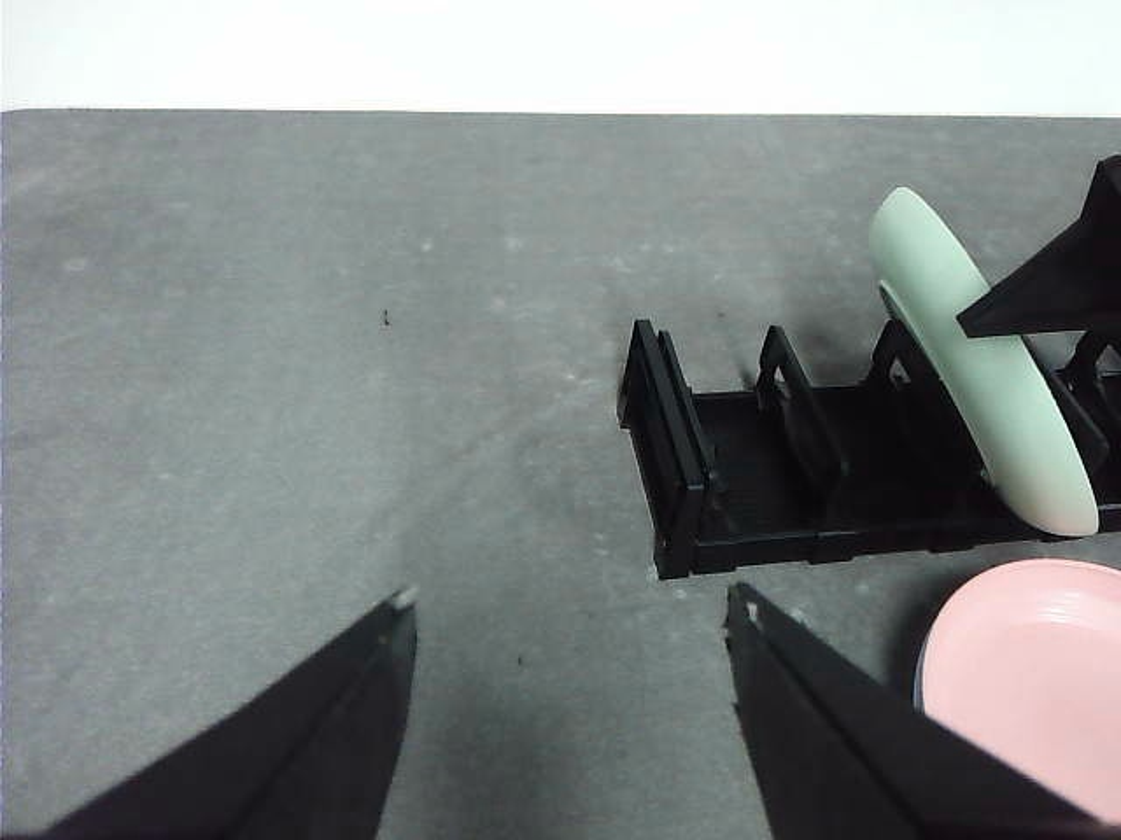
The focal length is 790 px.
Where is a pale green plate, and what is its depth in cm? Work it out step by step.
Pixel: (981, 387)
Edge pixels: (883, 202), (1077, 536)
Apparent size = sqrt((1077 - 883)**2 + (536 - 202)**2) = 386 px
True size ~ 18.0 cm
Distance from the camera = focal length * true size / apparent size = 790 * 18.0 / 386 = 36.8 cm
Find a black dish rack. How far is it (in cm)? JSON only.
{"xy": [736, 475], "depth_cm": 45.9}
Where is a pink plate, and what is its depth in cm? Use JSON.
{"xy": [1036, 667], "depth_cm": 40.0}
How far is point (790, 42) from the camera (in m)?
0.720
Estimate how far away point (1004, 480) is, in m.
0.376
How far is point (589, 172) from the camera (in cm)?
67.6
